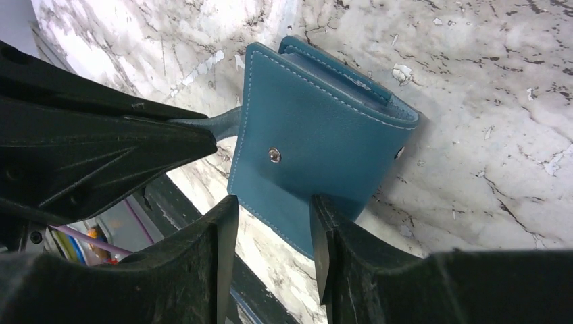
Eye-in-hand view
Best lateral move for the gripper to clear the card holder near <327, 126>: left.
Given the location of the silver snap near <273, 152>, the move that brings the card holder near <327, 126> there in camera terms is 24mm to the left, 10mm down and 25mm forward.
